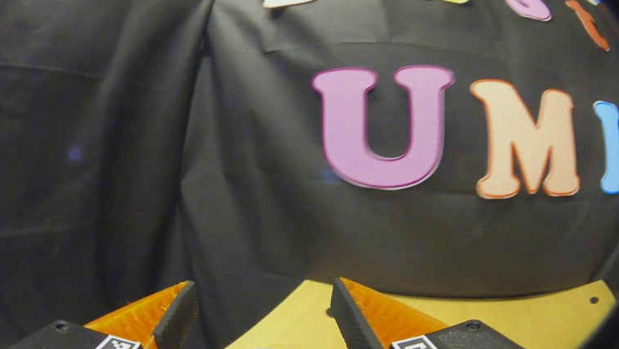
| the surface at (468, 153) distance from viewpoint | 52.9 cm |
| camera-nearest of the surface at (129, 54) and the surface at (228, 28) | the surface at (129, 54) |
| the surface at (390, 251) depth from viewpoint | 63.6 cm |
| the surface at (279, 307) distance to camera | 56.6 cm |
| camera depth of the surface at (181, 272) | 70.8 cm |
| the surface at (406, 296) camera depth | 61.3 cm |
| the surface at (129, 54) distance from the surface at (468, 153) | 91.5 cm |
